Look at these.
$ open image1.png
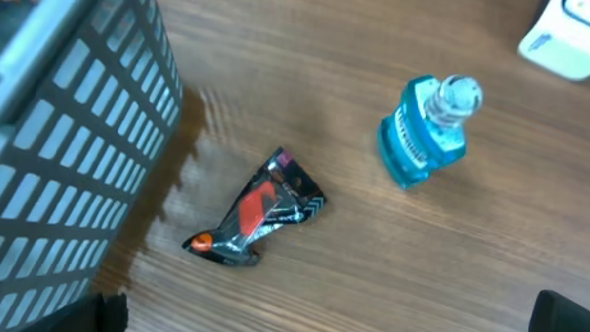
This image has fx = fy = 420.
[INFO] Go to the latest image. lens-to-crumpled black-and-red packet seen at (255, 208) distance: 16.3 in.
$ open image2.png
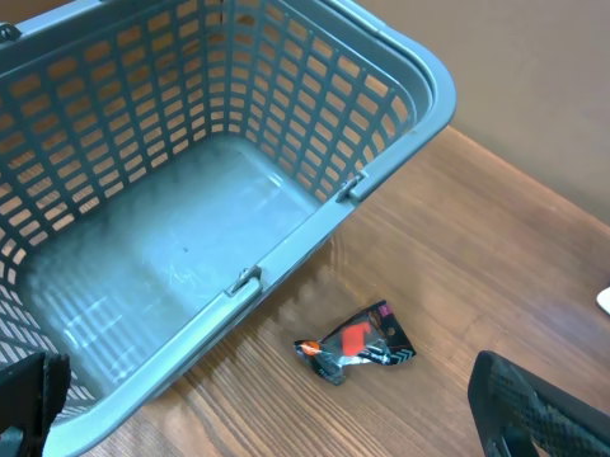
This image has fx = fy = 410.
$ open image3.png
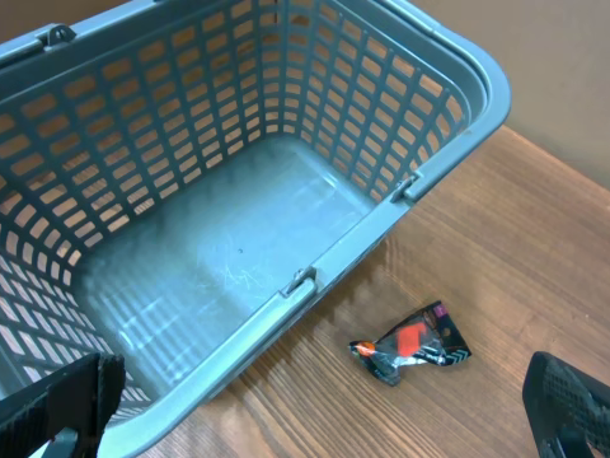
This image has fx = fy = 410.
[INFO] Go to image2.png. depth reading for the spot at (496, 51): 25.0 in.
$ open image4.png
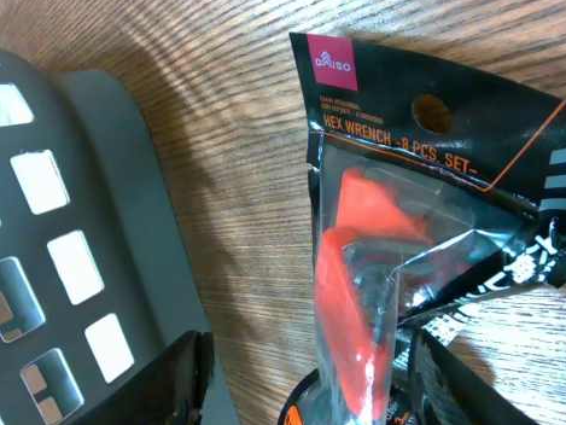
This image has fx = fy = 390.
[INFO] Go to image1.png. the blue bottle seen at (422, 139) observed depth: 13.2 in.
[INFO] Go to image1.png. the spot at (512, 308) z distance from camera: 16.4 in.
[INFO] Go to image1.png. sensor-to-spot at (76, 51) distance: 8.7 in.
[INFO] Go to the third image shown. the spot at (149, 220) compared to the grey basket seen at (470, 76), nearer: The grey basket seen at (470, 76).
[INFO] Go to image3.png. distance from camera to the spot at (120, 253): 20.1 in.
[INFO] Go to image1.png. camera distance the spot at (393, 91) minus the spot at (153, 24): 7.2 in.
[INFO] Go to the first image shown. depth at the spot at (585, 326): 2.8 in.
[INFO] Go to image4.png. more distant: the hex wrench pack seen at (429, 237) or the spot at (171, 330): The spot at (171, 330).
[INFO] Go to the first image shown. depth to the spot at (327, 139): 18.1 in.
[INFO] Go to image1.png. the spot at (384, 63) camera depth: 19.0 in.
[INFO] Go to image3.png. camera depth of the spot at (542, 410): 3.4 in.
